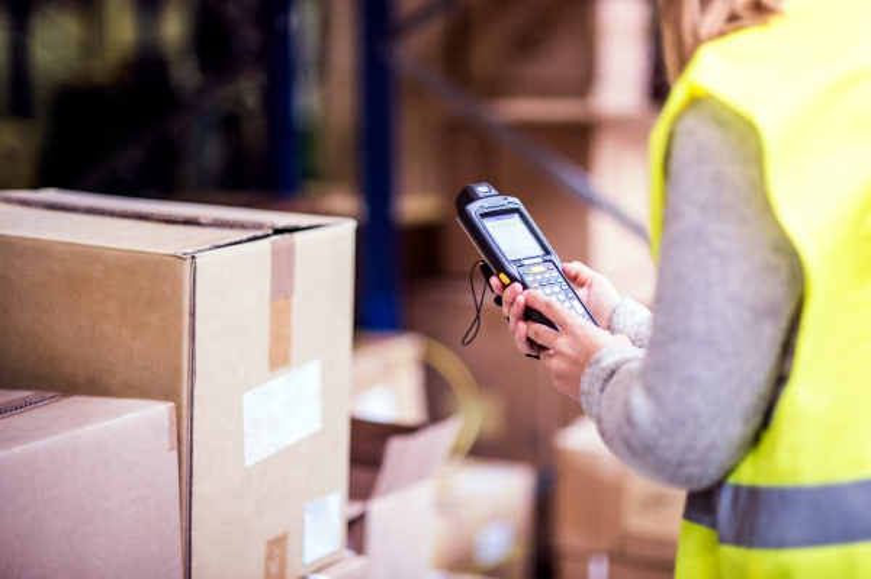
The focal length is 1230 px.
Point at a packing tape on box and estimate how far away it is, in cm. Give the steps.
Location: (280, 301)
Edges: (277, 369), (283, 235)
Apparent span = √((283 - 277)² + (369 - 235)²) = 134 px
True span ≈ 16.5 cm
Depth = focal length × true span / apparent span = 1230 × 16.5 / 134 = 151.5 cm
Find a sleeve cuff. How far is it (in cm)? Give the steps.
Location: (603, 376)
Edges: (584, 411), (623, 346)
Apparent span = √((623 - 584)² + (411 - 346)²) = 76 px
True span ≈ 8.1 cm
Depth = focal length × true span / apparent span = 1230 × 8.1 / 76 = 131.1 cm
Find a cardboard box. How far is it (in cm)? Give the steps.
Location: (610, 501)
Edges: (555, 447), (674, 557)
Apparent span = √((674 - 555)² + (557 - 447)²) = 162 px
True span ≈ 31.6 cm
Depth = focal length × true span / apparent span = 1230 × 31.6 / 162 = 239.9 cm
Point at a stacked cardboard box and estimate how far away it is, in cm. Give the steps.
Location: (389, 378)
Edges: (382, 333), (395, 423)
Apparent span = √((395 - 382)² + (423 - 333)²) = 91 px
True span ≈ 19.3 cm
Depth = focal length × true span / apparent span = 1230 × 19.3 / 91 = 260.9 cm
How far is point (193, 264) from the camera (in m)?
1.411
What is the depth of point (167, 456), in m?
1.416
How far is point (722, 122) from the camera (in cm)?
123.3
